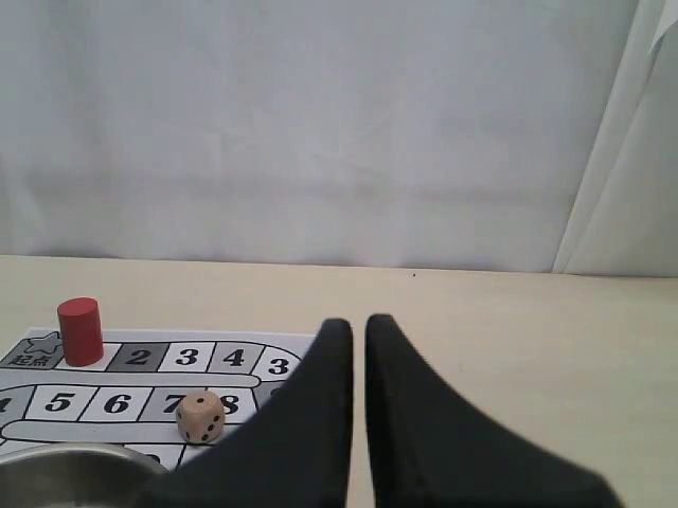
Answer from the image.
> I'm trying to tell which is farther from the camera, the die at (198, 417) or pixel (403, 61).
pixel (403, 61)
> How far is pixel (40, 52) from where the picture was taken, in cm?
61.6
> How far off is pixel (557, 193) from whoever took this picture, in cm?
70.3
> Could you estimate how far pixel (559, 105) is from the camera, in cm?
65.8
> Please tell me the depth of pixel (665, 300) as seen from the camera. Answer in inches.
27.0
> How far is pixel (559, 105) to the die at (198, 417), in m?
0.551
